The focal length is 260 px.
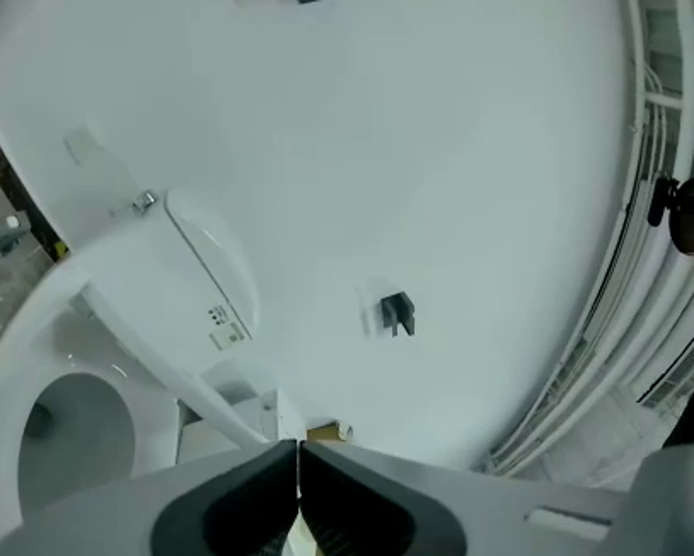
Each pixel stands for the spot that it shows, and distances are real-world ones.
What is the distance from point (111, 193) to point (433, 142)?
98.8 centimetres

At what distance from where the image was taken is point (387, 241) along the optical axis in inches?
36.97

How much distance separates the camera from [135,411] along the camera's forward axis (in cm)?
30.1

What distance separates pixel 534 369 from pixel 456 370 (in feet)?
3.493

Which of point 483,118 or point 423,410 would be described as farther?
point 423,410

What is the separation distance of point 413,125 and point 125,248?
2.679 ft

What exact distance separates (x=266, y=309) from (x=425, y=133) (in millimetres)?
805

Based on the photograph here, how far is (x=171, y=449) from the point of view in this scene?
336 millimetres

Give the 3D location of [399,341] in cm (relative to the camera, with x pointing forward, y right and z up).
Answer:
(125.1, 26.6, -31.0)

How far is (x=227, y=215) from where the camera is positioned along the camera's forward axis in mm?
717

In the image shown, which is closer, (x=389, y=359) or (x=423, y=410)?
(x=389, y=359)

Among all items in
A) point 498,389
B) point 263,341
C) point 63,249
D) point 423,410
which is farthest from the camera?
point 498,389

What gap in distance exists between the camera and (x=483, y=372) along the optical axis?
1.700m

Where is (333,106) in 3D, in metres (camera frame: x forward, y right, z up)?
(0.661, -0.023, 0.472)

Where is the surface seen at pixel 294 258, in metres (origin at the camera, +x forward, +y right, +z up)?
(0.861, -0.176, 0.069)

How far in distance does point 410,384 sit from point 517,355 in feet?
3.021

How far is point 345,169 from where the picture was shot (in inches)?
30.08

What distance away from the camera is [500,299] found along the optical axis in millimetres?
1320

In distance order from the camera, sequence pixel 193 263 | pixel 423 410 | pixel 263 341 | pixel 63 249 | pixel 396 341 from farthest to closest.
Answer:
1. pixel 423 410
2. pixel 396 341
3. pixel 263 341
4. pixel 63 249
5. pixel 193 263

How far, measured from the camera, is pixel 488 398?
6.544ft

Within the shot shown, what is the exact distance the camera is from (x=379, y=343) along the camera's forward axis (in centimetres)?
121.4

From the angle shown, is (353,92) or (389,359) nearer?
(353,92)

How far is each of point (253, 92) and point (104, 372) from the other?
713 millimetres
